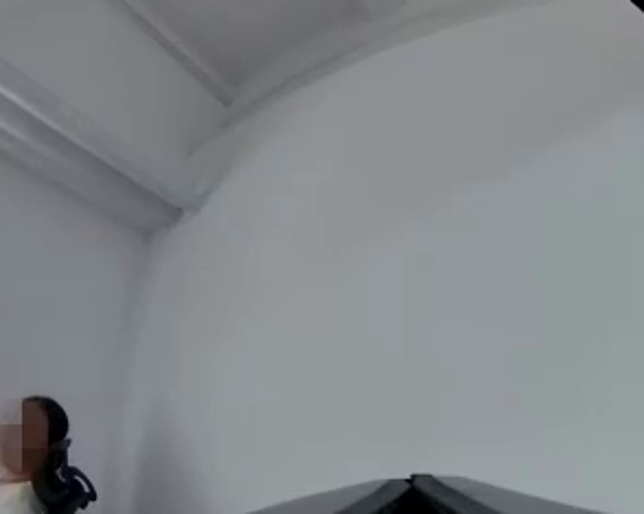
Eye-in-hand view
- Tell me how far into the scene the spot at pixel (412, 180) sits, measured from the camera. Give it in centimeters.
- The depth is 88.4 centimeters.
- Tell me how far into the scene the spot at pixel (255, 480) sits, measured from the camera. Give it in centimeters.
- The depth is 76.3 centimeters.
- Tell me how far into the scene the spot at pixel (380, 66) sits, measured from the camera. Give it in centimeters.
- The depth is 127.2 centimeters.
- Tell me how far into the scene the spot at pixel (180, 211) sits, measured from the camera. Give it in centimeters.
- The depth is 168.4 centimeters.
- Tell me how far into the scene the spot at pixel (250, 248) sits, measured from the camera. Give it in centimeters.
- The depth is 118.6 centimeters.
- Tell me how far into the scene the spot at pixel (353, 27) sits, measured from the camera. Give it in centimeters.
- The depth is 189.6 centimeters.
